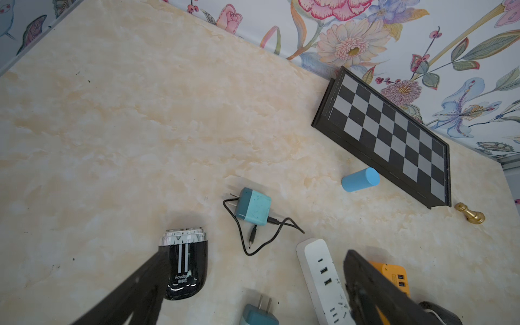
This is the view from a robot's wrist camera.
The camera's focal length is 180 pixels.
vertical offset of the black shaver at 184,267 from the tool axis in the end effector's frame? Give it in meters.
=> 0.11 m down
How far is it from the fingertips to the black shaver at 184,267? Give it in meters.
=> approx. 0.15 m
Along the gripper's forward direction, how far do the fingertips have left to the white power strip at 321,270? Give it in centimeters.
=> approx. 10 cm
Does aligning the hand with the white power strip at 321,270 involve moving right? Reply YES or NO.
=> YES
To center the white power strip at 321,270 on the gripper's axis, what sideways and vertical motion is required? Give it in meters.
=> 0.09 m to the right / 0.16 m down
